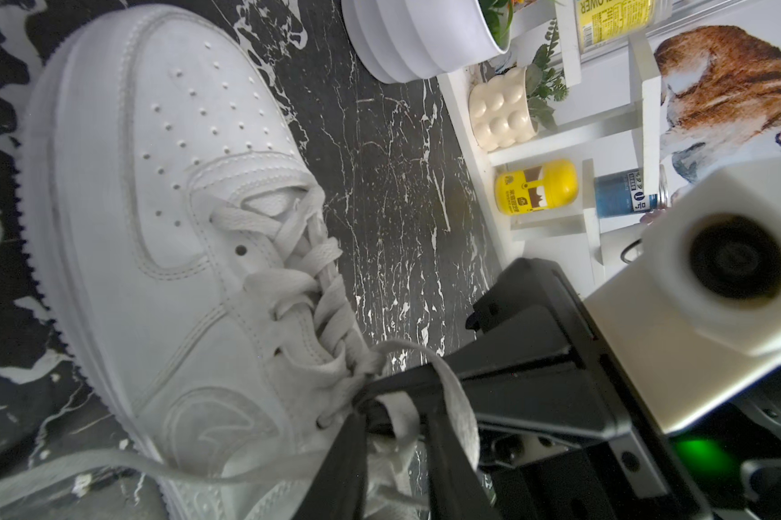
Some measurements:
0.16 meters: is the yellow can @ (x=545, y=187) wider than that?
No.
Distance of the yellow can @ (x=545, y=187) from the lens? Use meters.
0.478
